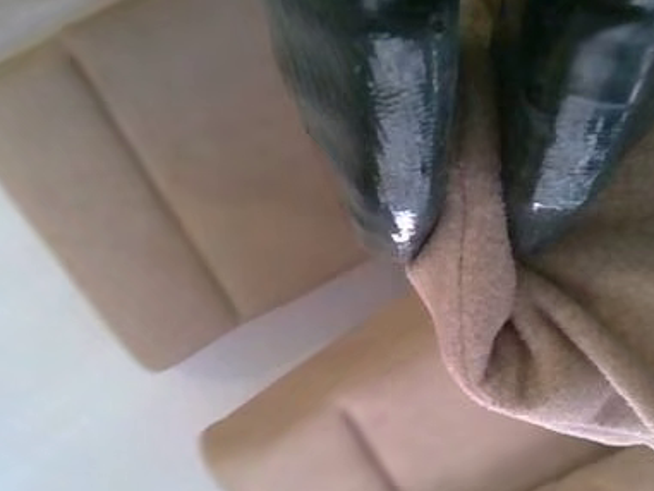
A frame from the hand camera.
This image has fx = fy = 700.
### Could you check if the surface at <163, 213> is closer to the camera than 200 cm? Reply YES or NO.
YES.

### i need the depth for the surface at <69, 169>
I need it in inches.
38.2 in.

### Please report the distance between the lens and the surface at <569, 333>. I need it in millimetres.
99 mm.

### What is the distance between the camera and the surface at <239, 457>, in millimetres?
833 mm.

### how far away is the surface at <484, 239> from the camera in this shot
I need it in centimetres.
8.2 cm.

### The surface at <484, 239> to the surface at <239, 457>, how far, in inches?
31.6 in.

